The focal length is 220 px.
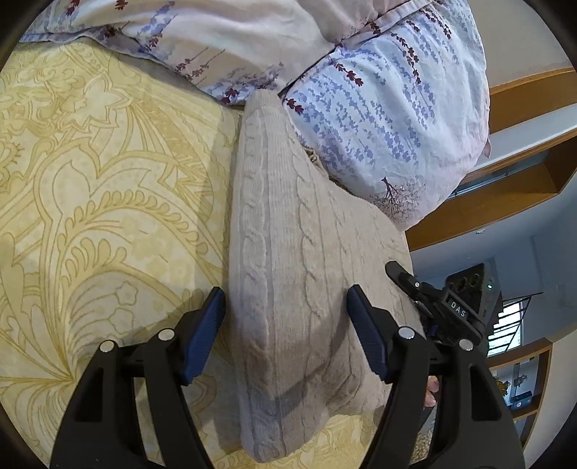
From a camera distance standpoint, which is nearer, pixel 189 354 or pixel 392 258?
pixel 189 354

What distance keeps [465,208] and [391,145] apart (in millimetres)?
1615

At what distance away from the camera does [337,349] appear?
0.105 m

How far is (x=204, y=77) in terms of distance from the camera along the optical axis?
13.9 centimetres

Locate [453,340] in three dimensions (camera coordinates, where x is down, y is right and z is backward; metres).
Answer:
(0.112, 0.177, -0.167)

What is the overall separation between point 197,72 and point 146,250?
5.68 inches

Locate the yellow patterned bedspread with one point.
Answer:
[90,198]

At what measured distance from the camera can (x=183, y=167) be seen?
0.407ft

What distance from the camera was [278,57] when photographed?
143 mm

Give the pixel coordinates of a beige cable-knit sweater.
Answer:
(288, 252)

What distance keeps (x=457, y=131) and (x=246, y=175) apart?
0.319 meters

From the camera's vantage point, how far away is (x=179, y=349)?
6.8 centimetres

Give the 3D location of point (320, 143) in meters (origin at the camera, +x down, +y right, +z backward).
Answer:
(-0.096, 0.034, -0.214)

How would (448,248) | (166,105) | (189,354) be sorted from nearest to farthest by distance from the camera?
(189,354) → (166,105) → (448,248)

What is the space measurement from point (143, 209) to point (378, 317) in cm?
12.5

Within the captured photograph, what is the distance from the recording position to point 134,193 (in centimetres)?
9.5

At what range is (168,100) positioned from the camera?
0.123 meters

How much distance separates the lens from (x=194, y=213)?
12.3 cm

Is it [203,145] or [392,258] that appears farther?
[392,258]
